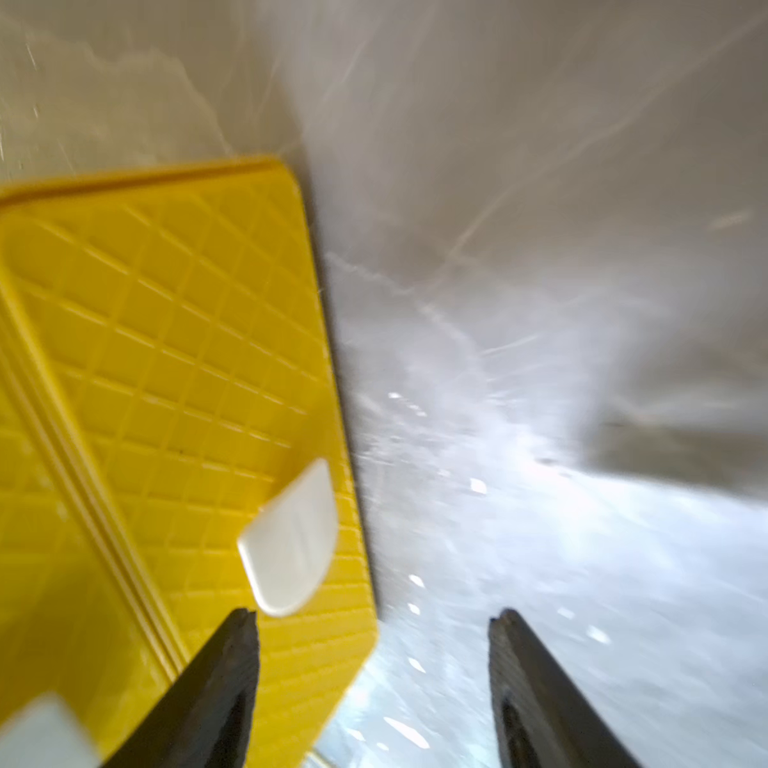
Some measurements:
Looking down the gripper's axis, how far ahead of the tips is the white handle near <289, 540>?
31 mm
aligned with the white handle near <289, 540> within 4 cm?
yes
